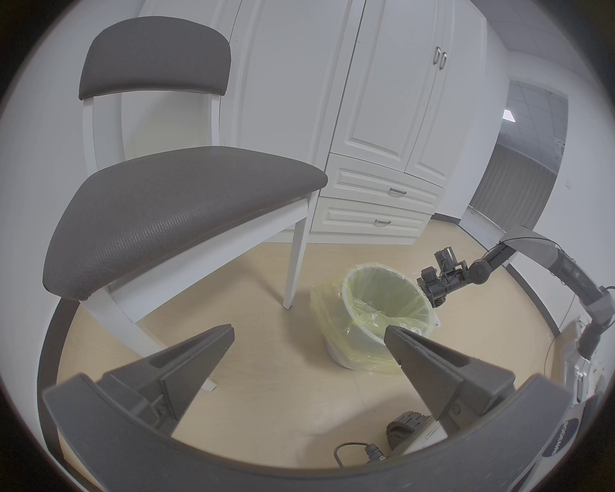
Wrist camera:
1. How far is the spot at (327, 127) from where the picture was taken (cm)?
51.7cm
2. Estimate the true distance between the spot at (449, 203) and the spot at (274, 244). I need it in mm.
2196mm
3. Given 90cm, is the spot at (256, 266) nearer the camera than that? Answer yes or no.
yes
